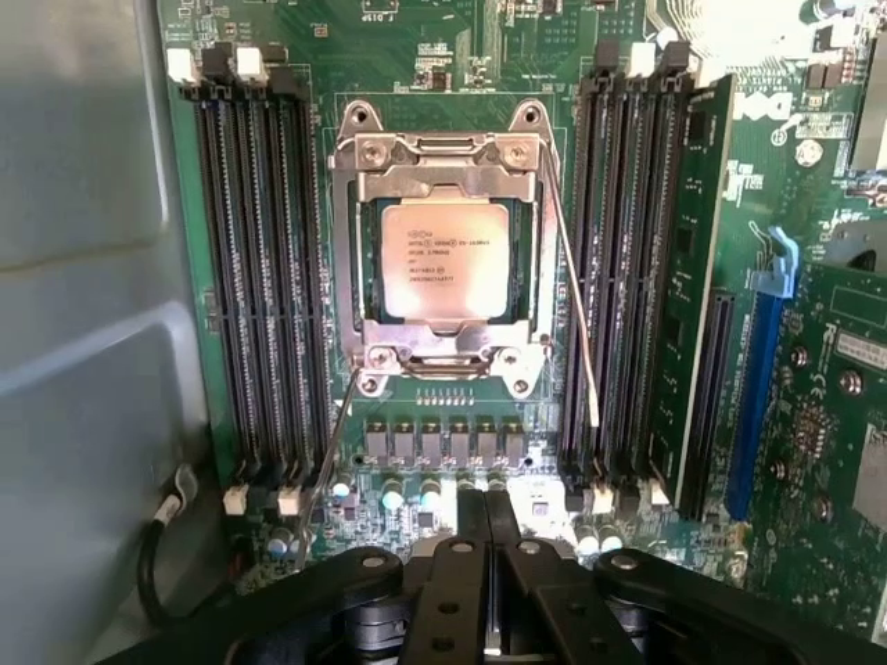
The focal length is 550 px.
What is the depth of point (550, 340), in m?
0.198
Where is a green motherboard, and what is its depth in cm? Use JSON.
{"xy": [682, 128], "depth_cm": 17.2}
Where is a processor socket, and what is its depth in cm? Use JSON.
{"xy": [445, 245], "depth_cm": 18.2}
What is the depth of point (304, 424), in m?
0.209
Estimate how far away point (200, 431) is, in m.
0.210
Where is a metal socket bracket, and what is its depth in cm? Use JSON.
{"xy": [377, 162], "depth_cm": 17.6}
